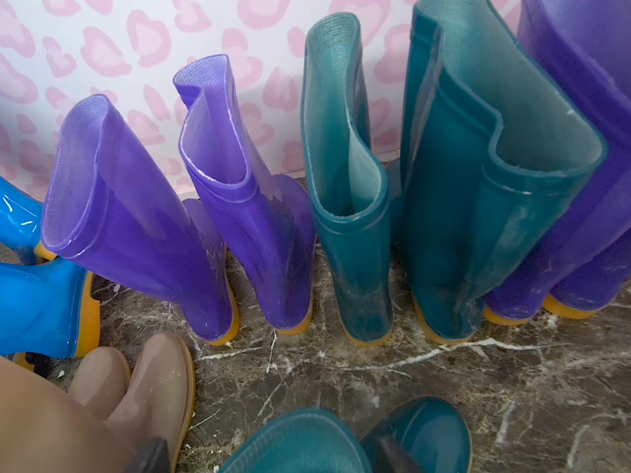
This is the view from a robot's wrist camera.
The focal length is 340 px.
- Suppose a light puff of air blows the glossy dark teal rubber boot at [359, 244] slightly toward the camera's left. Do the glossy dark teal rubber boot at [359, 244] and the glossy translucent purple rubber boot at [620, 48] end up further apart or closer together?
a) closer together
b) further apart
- b)
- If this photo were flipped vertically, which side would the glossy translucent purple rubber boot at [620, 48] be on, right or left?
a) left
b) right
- b)
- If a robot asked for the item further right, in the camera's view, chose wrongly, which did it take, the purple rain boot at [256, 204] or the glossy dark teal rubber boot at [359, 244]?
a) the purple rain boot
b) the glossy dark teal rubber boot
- a)
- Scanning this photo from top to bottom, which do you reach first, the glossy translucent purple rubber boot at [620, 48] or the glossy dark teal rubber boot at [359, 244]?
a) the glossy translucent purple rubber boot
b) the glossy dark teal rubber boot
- a)
